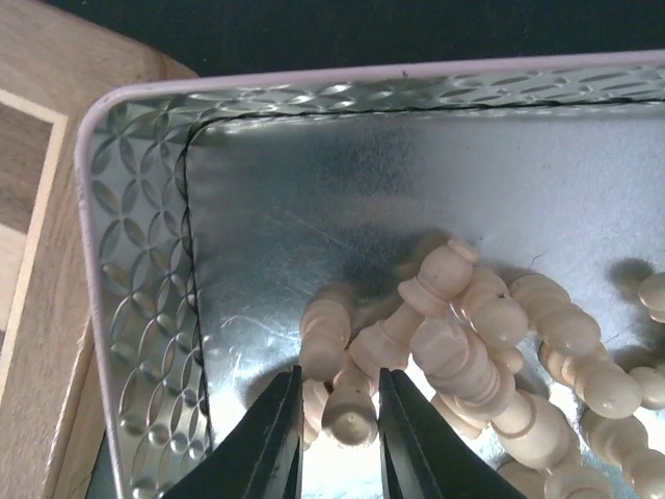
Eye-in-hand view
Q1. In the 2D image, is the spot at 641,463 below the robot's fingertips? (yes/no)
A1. Yes.

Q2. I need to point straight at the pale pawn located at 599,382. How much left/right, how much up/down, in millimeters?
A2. About 61 millimeters to the right and 2 millimeters up.

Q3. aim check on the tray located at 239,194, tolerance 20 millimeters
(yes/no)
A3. no

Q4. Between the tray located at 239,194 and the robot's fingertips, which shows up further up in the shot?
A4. The tray located at 239,194 is further up in the shot.

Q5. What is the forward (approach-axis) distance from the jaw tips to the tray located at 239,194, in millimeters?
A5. Estimated 43 millimeters.

